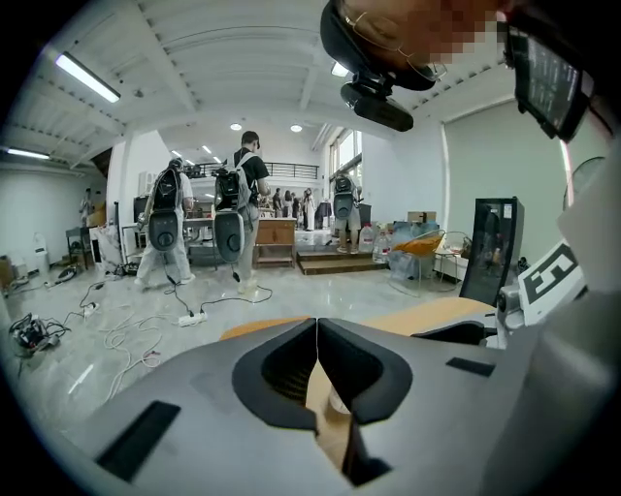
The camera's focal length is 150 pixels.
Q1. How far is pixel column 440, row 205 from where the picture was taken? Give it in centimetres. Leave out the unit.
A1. 168.7

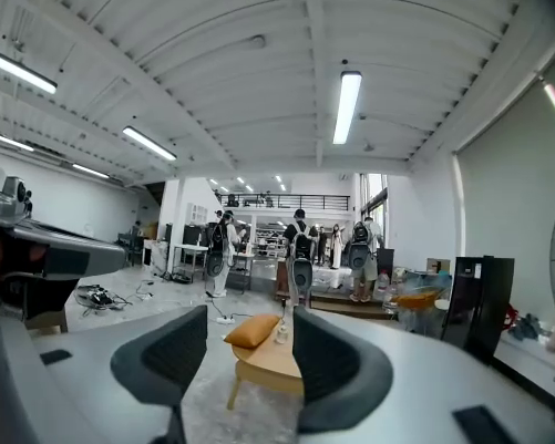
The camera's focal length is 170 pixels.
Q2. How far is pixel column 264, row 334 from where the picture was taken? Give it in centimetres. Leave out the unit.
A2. 80.6

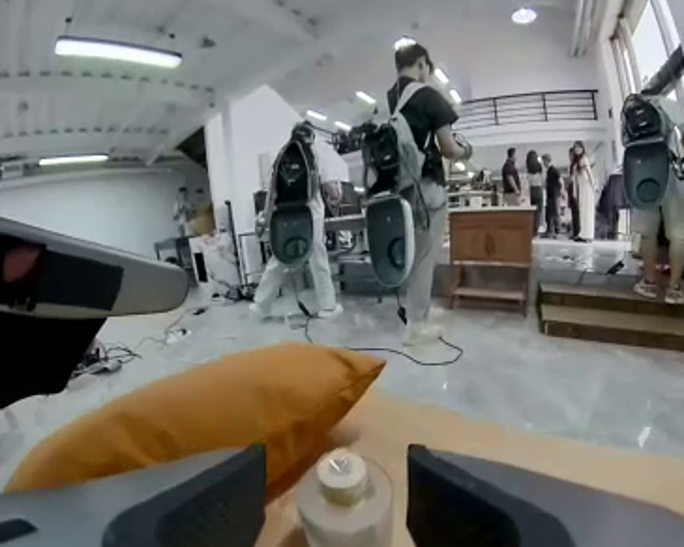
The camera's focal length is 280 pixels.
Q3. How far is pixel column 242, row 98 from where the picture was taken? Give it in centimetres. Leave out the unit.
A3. 350.8

